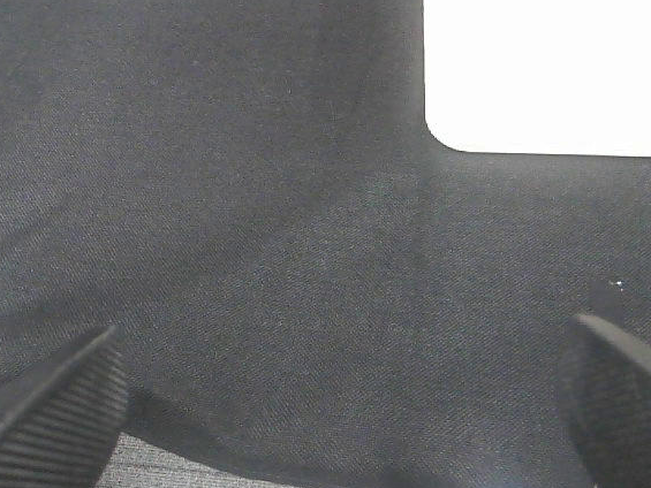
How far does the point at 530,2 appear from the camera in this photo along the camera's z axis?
18.84 inches

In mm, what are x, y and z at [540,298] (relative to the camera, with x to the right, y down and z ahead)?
(132, 33, 354)

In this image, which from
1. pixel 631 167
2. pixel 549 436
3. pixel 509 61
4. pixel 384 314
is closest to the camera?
pixel 549 436

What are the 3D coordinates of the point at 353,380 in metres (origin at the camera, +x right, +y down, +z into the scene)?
(0.016, 0.078, 0.336)

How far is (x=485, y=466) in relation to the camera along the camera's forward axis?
0.31 m

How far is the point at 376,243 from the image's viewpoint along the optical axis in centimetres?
37.8

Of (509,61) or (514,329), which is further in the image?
(509,61)

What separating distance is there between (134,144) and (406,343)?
0.25 metres

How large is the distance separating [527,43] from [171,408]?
14.81 inches

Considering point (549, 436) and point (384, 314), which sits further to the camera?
point (384, 314)

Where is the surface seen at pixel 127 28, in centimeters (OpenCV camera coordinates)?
(-17.0, -18.5, 49.3)

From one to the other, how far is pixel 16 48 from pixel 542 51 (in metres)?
0.43

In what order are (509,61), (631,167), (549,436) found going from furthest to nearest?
(509,61), (631,167), (549,436)

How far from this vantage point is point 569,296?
0.35 metres

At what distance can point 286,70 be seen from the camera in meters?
0.46

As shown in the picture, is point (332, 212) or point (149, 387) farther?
point (332, 212)

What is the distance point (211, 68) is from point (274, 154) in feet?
0.35

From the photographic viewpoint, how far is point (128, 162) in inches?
16.59

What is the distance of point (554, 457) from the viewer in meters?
0.31

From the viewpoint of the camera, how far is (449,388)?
1.086 feet

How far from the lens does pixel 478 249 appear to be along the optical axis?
37.2 centimetres

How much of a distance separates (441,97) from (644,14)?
7.63 inches

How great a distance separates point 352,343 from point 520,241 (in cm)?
13.0
